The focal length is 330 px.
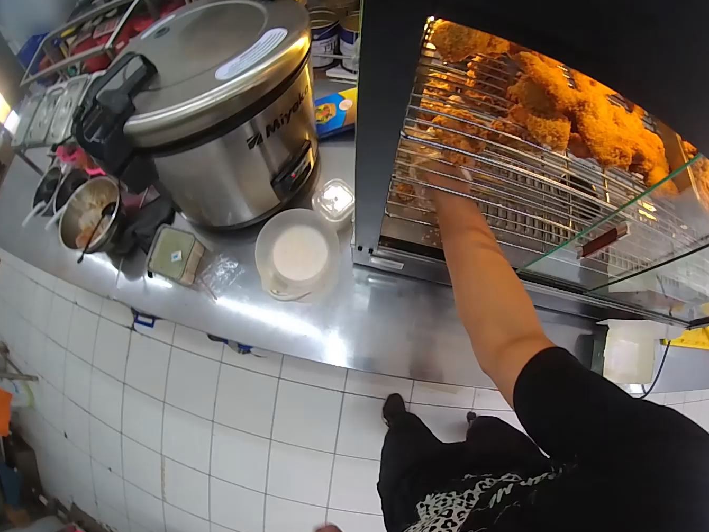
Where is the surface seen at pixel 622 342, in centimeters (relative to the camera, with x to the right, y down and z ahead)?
(61.3, 18.2, 54.7)

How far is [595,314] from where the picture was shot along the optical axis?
56.2cm

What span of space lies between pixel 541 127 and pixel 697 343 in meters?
0.97

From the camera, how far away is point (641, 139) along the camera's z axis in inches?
11.10

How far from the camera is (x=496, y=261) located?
0.36 m

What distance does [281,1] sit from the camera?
392 millimetres

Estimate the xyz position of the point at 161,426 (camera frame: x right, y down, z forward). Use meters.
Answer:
(-1.035, 0.805, 1.311)

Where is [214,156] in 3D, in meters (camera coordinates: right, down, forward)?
(-0.260, -0.196, 0.530)

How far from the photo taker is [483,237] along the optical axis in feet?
1.24

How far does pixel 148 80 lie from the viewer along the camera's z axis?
1.091ft

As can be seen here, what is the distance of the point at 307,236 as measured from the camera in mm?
615

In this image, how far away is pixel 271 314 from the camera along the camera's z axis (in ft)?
2.05

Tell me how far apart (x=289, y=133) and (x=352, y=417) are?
121.3cm

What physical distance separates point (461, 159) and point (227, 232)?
20.53 inches

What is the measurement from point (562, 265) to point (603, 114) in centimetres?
55.3

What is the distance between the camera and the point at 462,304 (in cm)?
37.8
